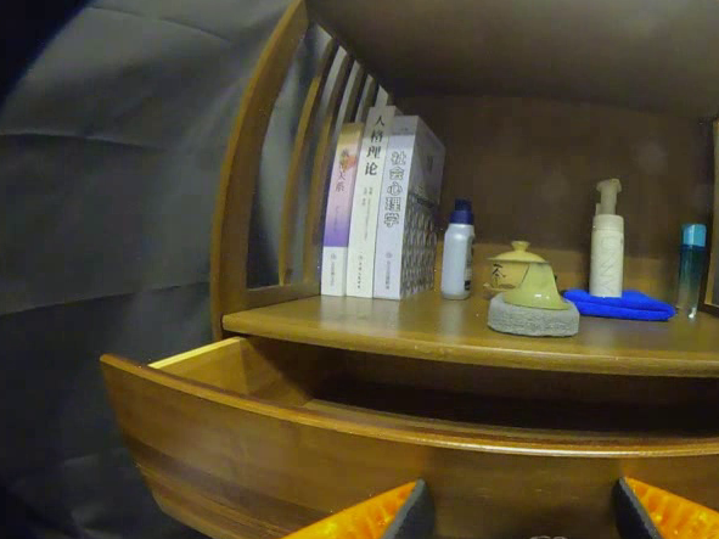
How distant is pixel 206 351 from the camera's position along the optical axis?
0.924ft

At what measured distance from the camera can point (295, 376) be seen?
39.8 centimetres

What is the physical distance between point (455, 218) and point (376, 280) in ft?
0.430

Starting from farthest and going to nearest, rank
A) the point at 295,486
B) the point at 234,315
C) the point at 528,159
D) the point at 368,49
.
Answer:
the point at 528,159, the point at 368,49, the point at 234,315, the point at 295,486

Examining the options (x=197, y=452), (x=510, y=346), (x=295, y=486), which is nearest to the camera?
(x=295, y=486)

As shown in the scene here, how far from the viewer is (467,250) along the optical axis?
478mm

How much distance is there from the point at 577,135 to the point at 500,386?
450mm

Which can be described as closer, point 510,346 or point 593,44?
point 510,346

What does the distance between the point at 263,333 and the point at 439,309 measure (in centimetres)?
18.7

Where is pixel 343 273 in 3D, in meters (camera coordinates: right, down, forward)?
(-0.020, 0.005, 0.488)

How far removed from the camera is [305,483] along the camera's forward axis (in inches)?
5.94

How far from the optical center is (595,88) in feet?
1.499

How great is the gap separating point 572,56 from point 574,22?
0.091m

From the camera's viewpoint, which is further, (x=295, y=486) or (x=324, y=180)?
(x=324, y=180)

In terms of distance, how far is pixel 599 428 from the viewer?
1.021ft

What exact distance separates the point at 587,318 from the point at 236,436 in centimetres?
35.3

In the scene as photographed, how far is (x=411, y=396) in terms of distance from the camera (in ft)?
1.418

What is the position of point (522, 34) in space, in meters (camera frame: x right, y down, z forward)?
(0.148, -0.324, 0.366)

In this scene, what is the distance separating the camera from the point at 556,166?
0.540m

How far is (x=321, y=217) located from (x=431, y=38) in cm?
28.3

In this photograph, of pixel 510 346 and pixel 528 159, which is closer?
pixel 510 346

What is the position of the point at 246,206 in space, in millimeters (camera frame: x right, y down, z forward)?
(-106, -65, 347)

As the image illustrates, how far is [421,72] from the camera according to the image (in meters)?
0.525
